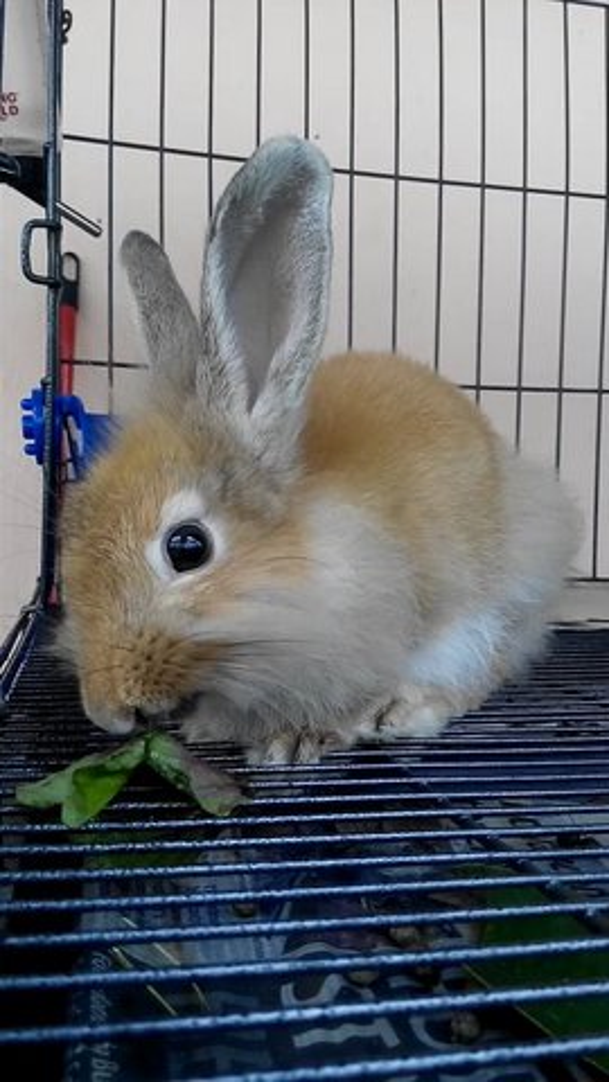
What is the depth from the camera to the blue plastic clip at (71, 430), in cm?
29.5
